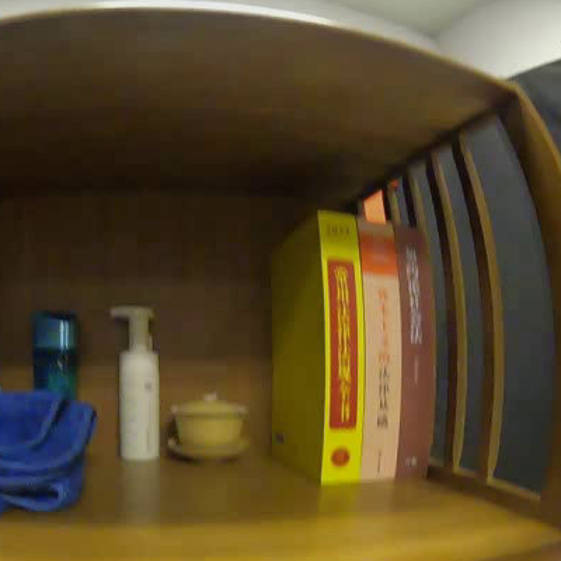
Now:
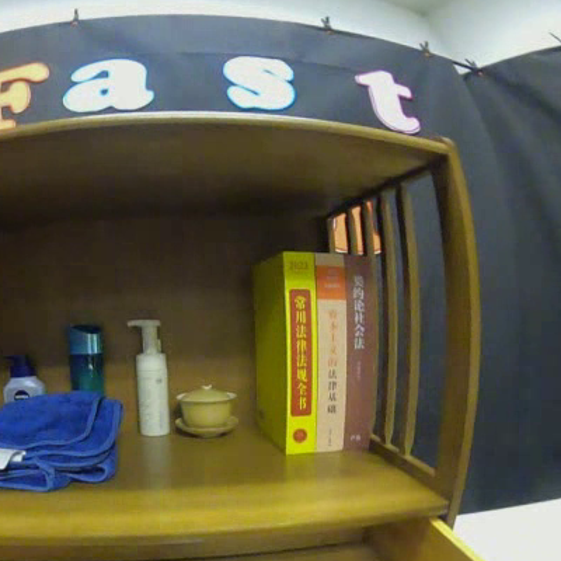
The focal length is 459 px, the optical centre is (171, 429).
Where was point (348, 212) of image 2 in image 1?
[385, 187]
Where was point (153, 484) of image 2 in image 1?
[132, 518]
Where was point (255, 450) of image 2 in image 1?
[276, 480]
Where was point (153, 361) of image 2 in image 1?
[141, 361]
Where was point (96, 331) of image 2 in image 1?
[68, 319]
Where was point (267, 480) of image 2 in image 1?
[294, 515]
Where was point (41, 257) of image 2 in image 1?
[13, 234]
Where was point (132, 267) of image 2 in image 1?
[122, 247]
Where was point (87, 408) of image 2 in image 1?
[44, 408]
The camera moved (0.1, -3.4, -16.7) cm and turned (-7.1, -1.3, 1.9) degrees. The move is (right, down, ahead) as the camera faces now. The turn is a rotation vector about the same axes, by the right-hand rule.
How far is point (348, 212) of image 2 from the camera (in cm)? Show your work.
In image 1: (385, 187)
Lens distortion: too large to triangulate
Depth ≈ 54.7 cm
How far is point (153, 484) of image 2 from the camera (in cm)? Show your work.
In image 1: (132, 518)
Lens distortion: too large to triangulate
Depth ≈ 47.8 cm
